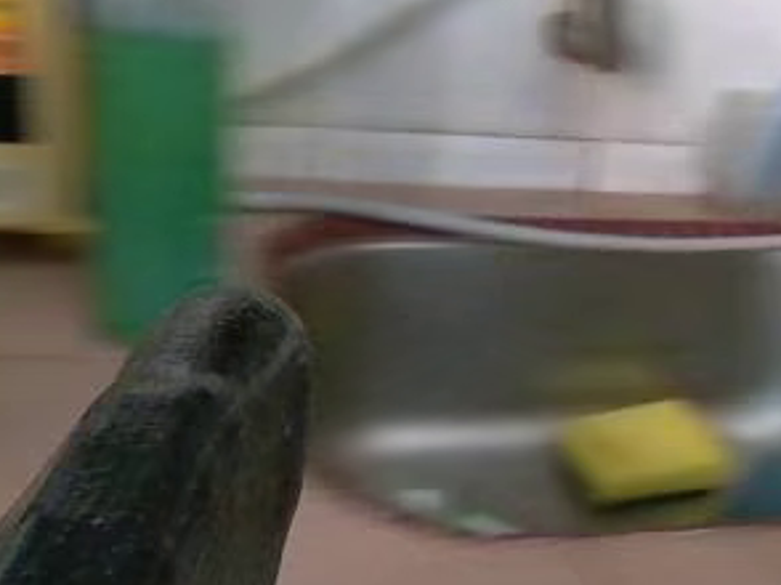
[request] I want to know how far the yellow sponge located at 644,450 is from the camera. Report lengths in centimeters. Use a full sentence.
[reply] From the lens, the yellow sponge located at 644,450 is about 68.1 centimeters away.
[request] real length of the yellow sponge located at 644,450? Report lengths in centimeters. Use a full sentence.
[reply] The overall length of the yellow sponge located at 644,450 works out to 10.6 centimeters.
